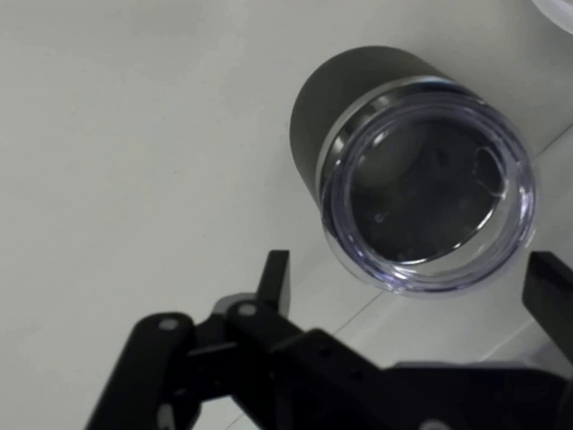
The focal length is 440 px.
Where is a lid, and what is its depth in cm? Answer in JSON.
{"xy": [428, 194], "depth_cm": 19.0}
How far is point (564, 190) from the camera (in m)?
0.313
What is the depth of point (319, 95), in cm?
20.3
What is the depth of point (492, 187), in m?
0.186
